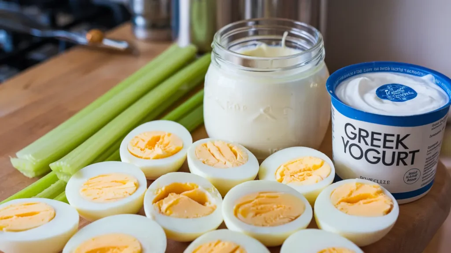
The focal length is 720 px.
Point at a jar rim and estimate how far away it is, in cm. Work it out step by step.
Location: (269, 19)
Endpoints: (213, 38), (322, 38)
Size in pixels = 322 - 213 = 109 px
Real size ≈ 7.9 cm
Depth = focal length · real size / size in pixels = 720 · 7.9 / 109 = 52.2 cm
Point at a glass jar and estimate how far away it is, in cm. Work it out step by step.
Location: (267, 87)
Endpoints: (260, 18), (273, 152)
Size in pixels = √((273 - 260)² + (152 - 18)²) = 135 px
Real size ≈ 9.6 cm
Depth = focal length · real size / size in pixels = 720 · 9.6 / 135 = 51.2 cm
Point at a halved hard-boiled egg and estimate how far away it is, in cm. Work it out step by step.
Location: (265, 210)
Endpoints: (222, 206), (312, 216)
Size in pixels = √((312 - 222)² + (216 - 206)²) = 91 px
Real size ≈ 5.6 cm
Depth = focal length · real size / size in pixels = 720 · 5.6 / 91 = 44.3 cm
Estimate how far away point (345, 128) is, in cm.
46.7
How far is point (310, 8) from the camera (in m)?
0.625
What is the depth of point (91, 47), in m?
0.714
